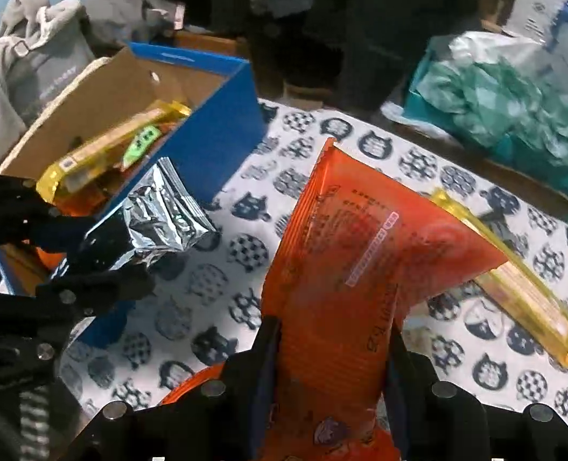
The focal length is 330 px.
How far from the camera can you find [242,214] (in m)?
0.331

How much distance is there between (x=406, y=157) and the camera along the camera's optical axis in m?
0.338

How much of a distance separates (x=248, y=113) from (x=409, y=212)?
0.877 feet

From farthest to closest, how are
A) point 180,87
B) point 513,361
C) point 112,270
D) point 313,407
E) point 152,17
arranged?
point 152,17 > point 180,87 > point 513,361 > point 112,270 > point 313,407

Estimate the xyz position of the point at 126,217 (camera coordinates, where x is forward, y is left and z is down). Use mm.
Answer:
(153, 79, -7)

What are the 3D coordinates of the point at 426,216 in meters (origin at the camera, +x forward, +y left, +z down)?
(0.116, -0.053, -0.006)

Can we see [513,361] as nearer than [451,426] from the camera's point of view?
No

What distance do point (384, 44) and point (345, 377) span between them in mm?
418

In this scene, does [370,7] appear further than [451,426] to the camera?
Yes

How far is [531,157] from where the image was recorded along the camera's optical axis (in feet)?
1.157

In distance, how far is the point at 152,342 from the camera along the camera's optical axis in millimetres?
279

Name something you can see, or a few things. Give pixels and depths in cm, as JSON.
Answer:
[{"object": "orange bag", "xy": [359, 273], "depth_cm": 10.8}]

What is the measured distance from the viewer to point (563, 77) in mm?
314

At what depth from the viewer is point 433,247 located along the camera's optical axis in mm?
110

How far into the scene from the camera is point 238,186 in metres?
0.360

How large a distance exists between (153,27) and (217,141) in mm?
741

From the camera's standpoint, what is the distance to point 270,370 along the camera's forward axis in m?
0.094

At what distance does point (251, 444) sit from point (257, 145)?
0.358 metres
